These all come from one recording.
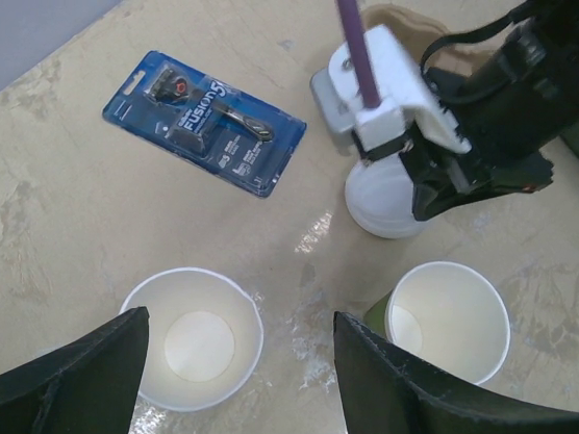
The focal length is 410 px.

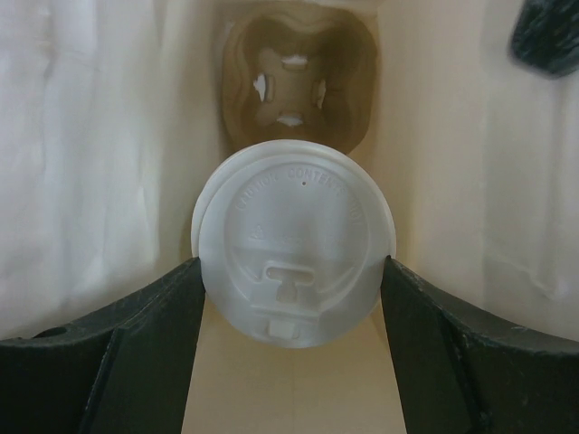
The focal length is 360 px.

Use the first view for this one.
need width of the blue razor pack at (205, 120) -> 3.5 inches
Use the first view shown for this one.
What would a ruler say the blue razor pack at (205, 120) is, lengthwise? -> 7.8 inches
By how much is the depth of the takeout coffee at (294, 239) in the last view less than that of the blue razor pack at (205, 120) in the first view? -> 10.4 inches
